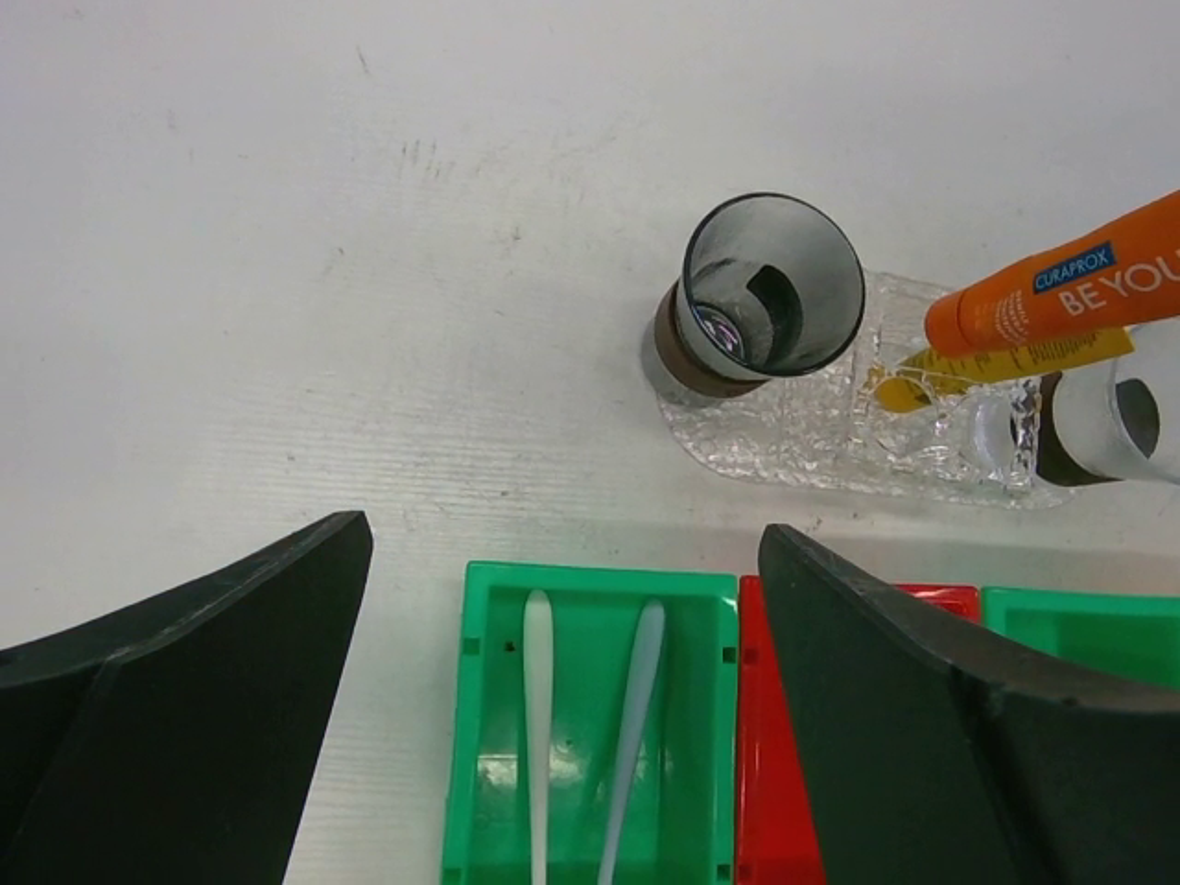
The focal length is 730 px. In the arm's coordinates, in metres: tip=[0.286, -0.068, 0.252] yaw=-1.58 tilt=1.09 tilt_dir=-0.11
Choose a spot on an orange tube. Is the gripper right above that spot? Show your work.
Orange tube: at (1112, 277)
Going straight down, the gripper lands at: (504, 563)
Offset right in the picture ≈ 0.189 m
Offset up in the picture ≈ 0.092 m
Picture right, in the arm's axes = (cos(yaw), sin(yaw)) = (cos(-1.58), sin(-1.58)) = (-0.009, -1.000)
Picture up, in the arm's axes = (-sin(yaw), cos(yaw)) = (1.000, -0.009)
Move = offset right × picture right + offset up × picture up = 0.189 × (-0.009, -1.000) + 0.092 × (1.000, -0.009) = (0.090, -0.190) m
Target = tip + move = (0.286, -0.068) + (0.090, -0.190) = (0.376, -0.258) m
Distance to move = √(0.090² + (-0.190)²) = 0.210 m
Lined up (within 0.02 m)? 0.210 ≥ 0.02, so no
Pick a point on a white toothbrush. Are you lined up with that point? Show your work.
White toothbrush: at (649, 635)
Going straight down, the gripper lands at: (504, 563)
Offset right in the picture ≈ 0.080 m
Offset up in the picture ≈ -0.033 m
Picture right, in the arm's axes = (cos(yaw), sin(yaw)) = (cos(-1.58), sin(-1.58)) = (-0.009, -1.000)
Picture up, in the arm's axes = (-sin(yaw), cos(yaw)) = (1.000, -0.009)
Move = offset right × picture right + offset up × picture up = 0.080 × (-0.009, -1.000) + (-0.033) × (1.000, -0.009) = (-0.034, -0.080) m
Target = tip + move = (0.286, -0.068) + (-0.034, -0.080) = (0.252, -0.148) m
Distance to move = √((-0.034)² + (-0.080)²) = 0.087 m
Lined up (within 0.02 m)? 0.087 ≥ 0.02, so no
